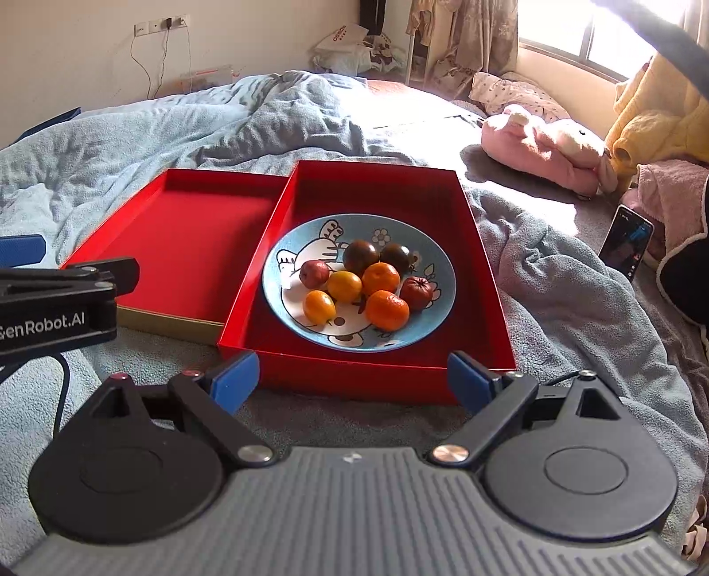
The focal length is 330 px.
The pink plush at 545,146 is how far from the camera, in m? Around 0.69 meters.
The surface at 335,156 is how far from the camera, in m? Around 0.60 meters.
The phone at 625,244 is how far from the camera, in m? Around 0.40 meters.
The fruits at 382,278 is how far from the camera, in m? Around 0.33 meters.
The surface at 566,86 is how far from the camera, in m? Around 1.43 meters.
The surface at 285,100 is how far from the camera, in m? Around 0.66 meters.
